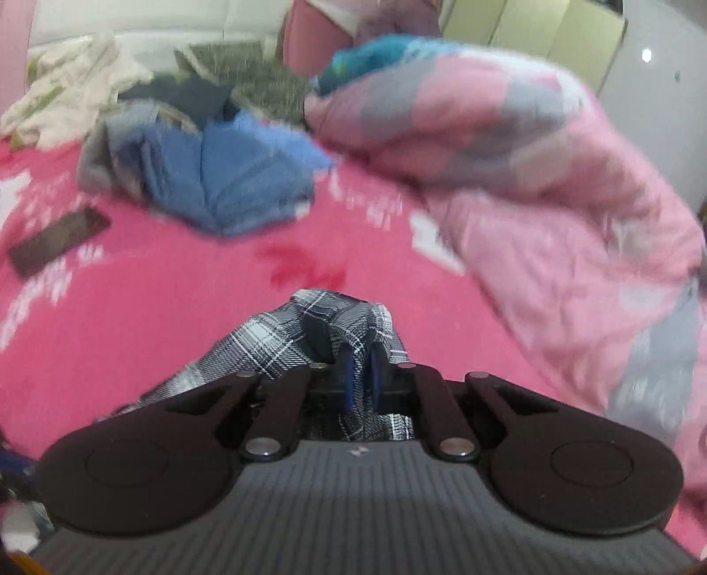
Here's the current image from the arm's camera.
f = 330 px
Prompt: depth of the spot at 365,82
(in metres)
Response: 0.594 metres

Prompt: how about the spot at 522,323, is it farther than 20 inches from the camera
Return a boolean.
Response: False

